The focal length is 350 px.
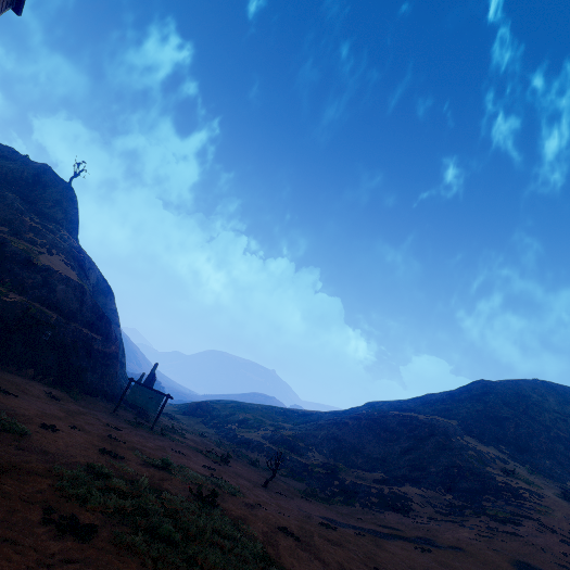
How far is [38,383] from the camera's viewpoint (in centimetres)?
1700

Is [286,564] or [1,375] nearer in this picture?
[286,564]

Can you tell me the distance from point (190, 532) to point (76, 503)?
7.61ft

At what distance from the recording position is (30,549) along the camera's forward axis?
4.21 m

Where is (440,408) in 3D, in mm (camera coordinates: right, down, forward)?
(20506, 16426, 46642)

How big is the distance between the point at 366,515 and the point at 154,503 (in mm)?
17355

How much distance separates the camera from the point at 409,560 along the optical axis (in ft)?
42.3

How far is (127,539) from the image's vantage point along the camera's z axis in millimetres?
5355

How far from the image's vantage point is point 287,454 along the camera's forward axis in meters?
32.1

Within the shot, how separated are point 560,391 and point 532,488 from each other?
3006cm

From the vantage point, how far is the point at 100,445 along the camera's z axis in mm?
10839

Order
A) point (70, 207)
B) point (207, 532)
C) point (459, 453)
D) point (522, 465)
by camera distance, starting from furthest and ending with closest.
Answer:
point (70, 207) → point (522, 465) → point (459, 453) → point (207, 532)

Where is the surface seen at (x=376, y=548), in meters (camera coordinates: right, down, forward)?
(3.38, 9.85, 13.05)

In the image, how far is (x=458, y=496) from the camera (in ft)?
80.2

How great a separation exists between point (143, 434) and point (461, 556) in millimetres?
15370

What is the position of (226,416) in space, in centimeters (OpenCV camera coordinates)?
(-847, 1875, 4937)

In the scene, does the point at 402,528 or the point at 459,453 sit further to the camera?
the point at 459,453

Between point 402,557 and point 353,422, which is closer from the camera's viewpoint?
point 402,557

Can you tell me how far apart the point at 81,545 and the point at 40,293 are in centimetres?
2282

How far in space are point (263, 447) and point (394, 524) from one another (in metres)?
17.2

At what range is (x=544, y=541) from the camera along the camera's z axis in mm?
17757

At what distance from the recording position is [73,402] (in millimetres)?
17454

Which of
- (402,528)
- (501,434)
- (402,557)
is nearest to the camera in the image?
(402,557)
